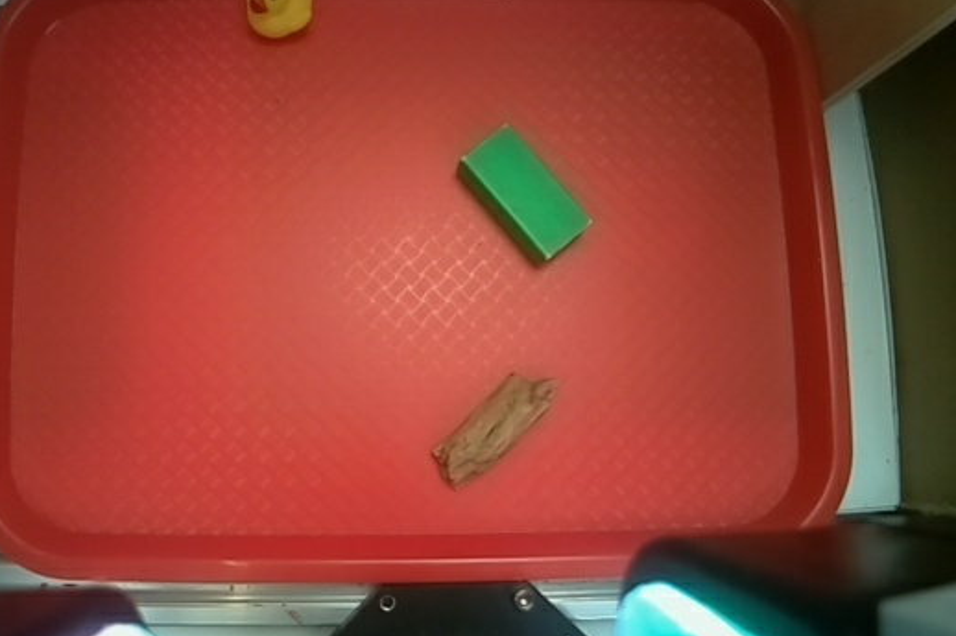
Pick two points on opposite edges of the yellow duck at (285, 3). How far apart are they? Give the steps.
True span ≈ 3.3 cm
Endpoints: (248, 3), (310, 3)
Span in the image = 310 − 248 = 62 px
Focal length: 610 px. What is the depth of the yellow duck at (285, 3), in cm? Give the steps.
Depth = focal length × true span ÷ span in the image = 610 × 3.3 ÷ 62 = 32.5 cm
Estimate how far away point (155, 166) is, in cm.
30.8
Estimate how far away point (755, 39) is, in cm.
31.6
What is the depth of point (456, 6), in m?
0.32
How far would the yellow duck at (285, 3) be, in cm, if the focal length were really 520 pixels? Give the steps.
Depth = focal length × true span ÷ span in the image = 520 × 3.3 ÷ 62 = 27.7 cm
